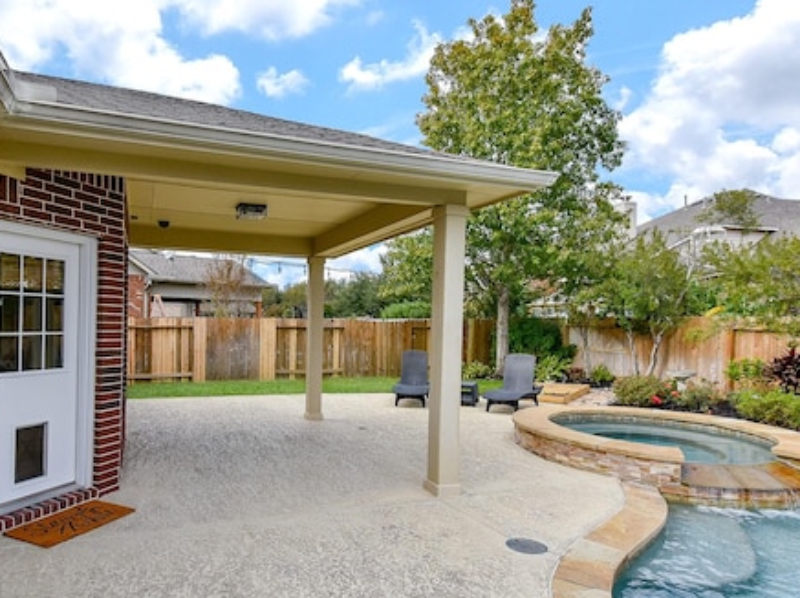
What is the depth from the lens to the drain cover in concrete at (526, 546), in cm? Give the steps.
Edge pixels: (505, 542), (548, 550)
True span across the line of sight ≈ 31.1 cm
Apparent span = √((548 - 505)² + (550 - 542)²) = 44 px
Focal length ≈ 560 px
Distance from the camera = focal length · true span / apparent span = 560 · 31.1 / 44 = 395.8 cm
